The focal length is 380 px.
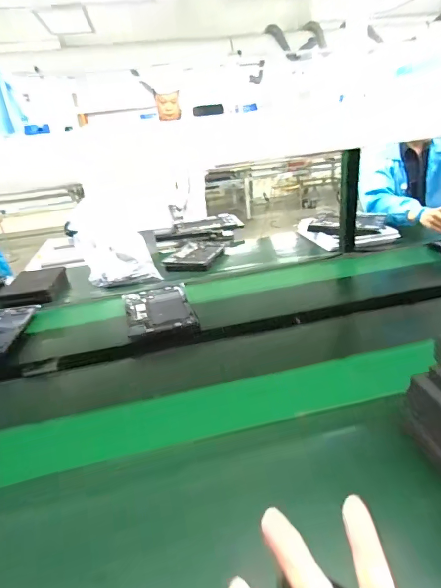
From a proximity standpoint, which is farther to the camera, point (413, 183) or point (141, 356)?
point (413, 183)

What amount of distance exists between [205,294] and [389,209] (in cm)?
80.8

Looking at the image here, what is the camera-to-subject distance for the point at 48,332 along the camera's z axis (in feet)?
3.543

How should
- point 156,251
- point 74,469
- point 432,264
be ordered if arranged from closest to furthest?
point 74,469, point 432,264, point 156,251

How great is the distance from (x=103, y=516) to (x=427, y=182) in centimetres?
167.1

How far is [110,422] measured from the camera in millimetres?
858

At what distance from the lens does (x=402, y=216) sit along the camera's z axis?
1.353 meters

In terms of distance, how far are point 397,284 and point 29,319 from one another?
3.461 ft

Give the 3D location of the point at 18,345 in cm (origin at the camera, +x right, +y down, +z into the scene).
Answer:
(-54.4, 13.9, 101.7)

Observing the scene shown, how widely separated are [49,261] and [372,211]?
4.588 feet

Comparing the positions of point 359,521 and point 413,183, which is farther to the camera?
point 413,183

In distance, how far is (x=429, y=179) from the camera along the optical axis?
1609 mm

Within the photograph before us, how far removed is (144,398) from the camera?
890 mm

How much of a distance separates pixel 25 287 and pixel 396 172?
149.1 centimetres

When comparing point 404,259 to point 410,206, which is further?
point 410,206

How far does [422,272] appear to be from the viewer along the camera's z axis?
1.067 m

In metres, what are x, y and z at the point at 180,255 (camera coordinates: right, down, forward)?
(-0.146, -0.141, 1.372)

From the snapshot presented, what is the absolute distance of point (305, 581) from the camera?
0.622 feet

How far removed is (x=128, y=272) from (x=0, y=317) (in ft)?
1.290

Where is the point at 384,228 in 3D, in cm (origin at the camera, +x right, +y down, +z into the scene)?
(58.2, -23.3, 134.1)

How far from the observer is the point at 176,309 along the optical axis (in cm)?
98.6

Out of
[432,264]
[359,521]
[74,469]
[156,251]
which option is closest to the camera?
[359,521]

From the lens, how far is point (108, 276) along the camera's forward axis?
3.976 feet
